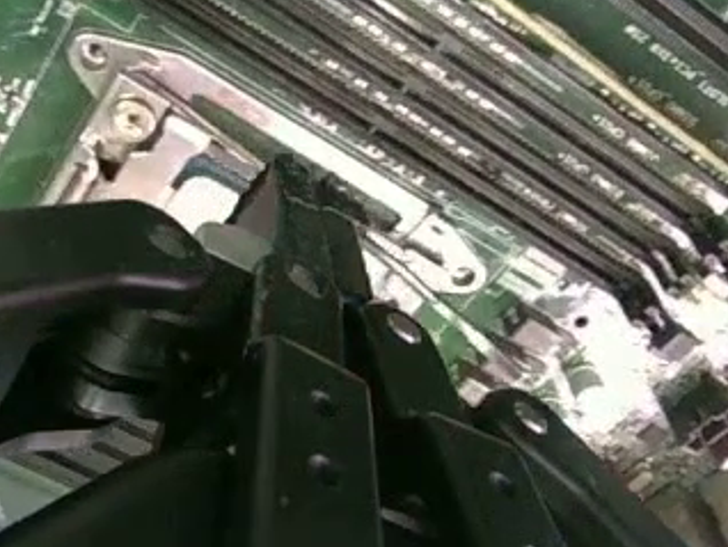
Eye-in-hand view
### I'm wondering how far the spot at pixel (475, 179) is from the socket seen at (131, 124). Roughly is fine.
About 7 cm, straight-line.

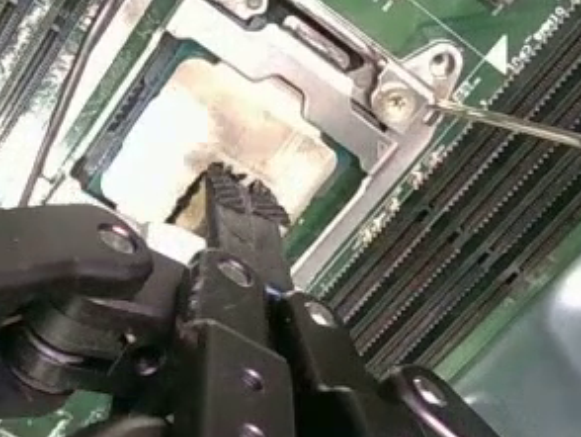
### I'm wondering how far the spot at pixel (508, 287) is from the spot at pixel (66, 44). Roughly is fine.
About 12 cm, straight-line.

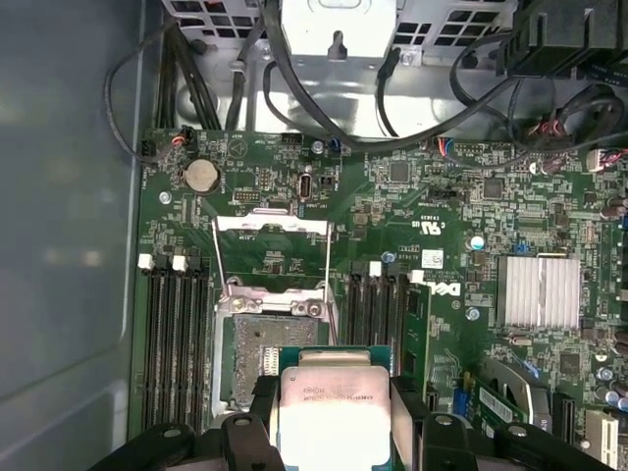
### I'm wondering how far the cpu cover seen at (270, 224) is from the spot at pixel (264, 392). Roughly is fine.
About 12 cm, straight-line.

